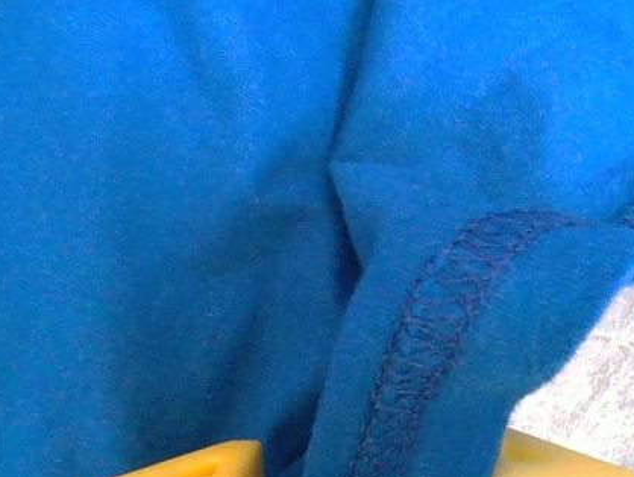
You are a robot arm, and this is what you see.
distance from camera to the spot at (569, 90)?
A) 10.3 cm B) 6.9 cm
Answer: A
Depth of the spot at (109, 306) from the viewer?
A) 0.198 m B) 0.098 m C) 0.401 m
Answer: B
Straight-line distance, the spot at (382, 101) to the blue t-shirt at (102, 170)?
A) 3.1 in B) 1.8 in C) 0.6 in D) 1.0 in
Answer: B
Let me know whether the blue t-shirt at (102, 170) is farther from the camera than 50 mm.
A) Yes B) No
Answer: A
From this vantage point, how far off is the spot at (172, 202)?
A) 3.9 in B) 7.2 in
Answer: A
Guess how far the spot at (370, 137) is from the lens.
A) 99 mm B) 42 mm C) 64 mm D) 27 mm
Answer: A
